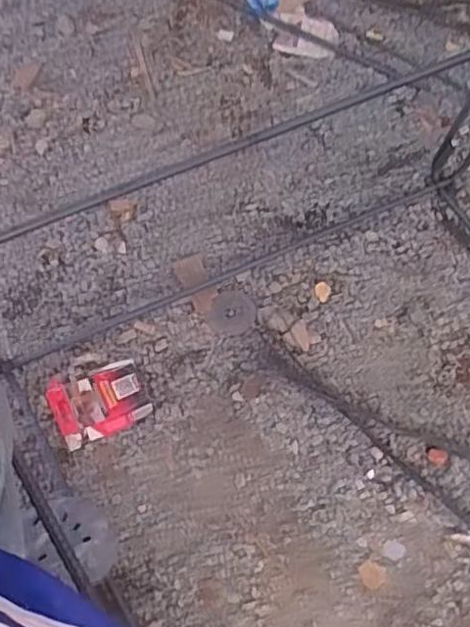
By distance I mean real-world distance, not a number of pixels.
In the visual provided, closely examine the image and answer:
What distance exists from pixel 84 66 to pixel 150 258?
0.36 metres

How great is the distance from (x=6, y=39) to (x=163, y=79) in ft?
0.81

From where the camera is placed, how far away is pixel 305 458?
777mm

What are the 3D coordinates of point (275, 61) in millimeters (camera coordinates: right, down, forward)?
(67, -413, 1060)

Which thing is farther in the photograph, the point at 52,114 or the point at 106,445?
the point at 52,114

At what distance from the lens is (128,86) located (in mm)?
996

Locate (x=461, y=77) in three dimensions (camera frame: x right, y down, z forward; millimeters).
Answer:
(377, -391, 1064)

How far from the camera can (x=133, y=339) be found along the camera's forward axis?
82.2 cm

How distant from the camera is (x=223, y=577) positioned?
0.71 meters

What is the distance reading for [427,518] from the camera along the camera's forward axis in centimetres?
74.7

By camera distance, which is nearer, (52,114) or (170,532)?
(170,532)

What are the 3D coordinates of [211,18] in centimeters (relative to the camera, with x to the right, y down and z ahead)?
(-3.8, -49.4, 109.0)

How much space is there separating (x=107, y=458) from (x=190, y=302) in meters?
0.23

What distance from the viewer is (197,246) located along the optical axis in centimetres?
88.9

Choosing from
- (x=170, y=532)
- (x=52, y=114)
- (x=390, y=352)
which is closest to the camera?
(x=170, y=532)

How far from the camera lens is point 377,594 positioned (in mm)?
708

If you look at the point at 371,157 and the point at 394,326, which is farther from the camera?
the point at 371,157

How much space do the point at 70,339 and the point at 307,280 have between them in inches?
12.82

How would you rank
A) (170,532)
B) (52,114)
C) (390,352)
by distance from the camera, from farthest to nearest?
(52,114)
(390,352)
(170,532)

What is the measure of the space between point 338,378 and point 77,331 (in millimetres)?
340

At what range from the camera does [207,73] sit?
3.374ft

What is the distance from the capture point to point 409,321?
862mm

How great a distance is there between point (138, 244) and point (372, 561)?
50.3 centimetres
